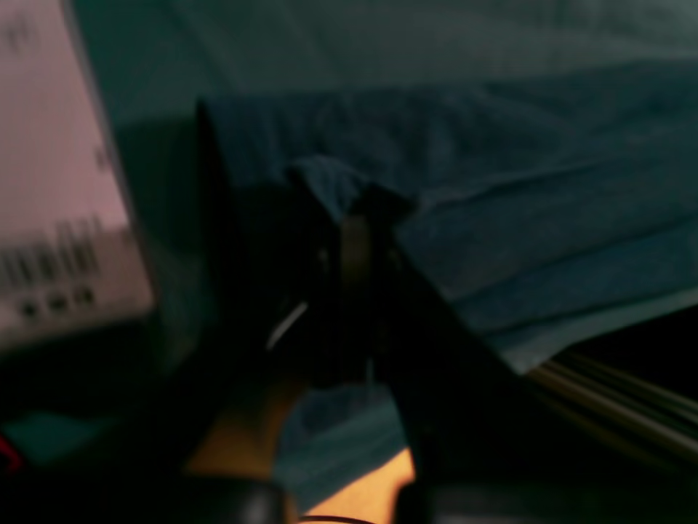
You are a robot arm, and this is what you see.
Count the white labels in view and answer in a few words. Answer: One label
Can you measure the surface at (x=357, y=52) to the white barcode label at pixel (x=16, y=168)? [mm] No need to be exact. Answer: 112 millimetres
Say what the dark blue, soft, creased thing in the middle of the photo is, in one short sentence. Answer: It is a piece of folded fabric.
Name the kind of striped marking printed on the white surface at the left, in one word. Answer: Barcode
The surface at (x=57, y=110) — depth? [mm] No need to be exact. Answer: 100 millimetres
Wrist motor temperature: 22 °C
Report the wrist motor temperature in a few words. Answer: 22 °C
